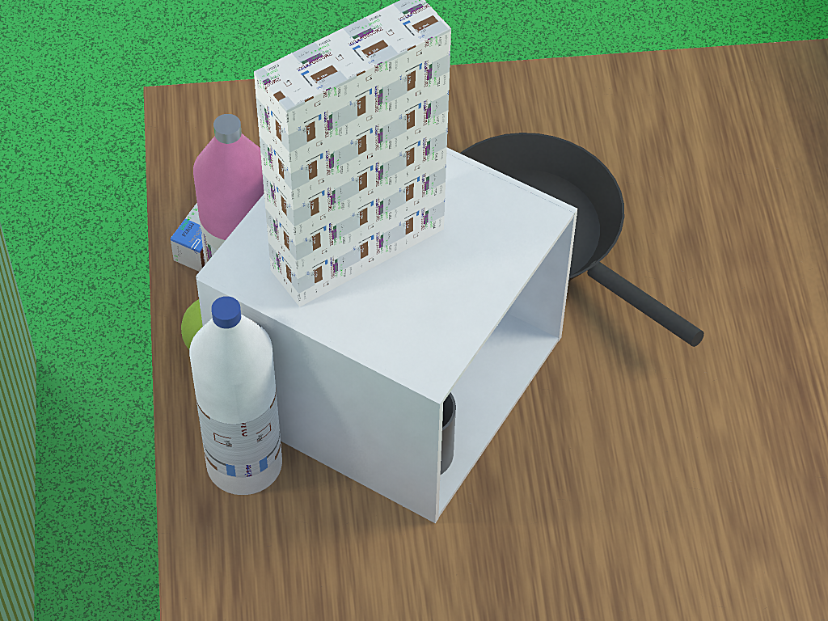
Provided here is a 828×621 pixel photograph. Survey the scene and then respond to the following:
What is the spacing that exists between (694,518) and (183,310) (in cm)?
66.7

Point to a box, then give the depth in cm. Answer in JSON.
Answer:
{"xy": [354, 146], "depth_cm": 194.1}

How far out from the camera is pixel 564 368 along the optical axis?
92.81 inches

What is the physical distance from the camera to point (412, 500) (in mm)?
2223

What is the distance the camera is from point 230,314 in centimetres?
201.9

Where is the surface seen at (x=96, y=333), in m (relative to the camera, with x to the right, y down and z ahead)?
(-0.509, 0.037, 3.145)

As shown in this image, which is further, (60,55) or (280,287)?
(60,55)

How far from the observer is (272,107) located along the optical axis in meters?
1.865

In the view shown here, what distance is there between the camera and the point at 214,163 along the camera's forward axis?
2.190 metres

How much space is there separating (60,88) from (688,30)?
112.6cm

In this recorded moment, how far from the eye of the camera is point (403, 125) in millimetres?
1965

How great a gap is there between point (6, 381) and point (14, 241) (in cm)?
53.3

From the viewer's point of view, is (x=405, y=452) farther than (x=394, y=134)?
Yes

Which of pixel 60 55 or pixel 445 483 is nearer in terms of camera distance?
pixel 445 483

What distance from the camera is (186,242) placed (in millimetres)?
2402

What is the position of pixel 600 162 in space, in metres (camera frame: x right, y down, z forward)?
(0.236, -0.187, 2.483)

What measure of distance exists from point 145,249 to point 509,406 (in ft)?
3.611

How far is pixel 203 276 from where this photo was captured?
2.118m
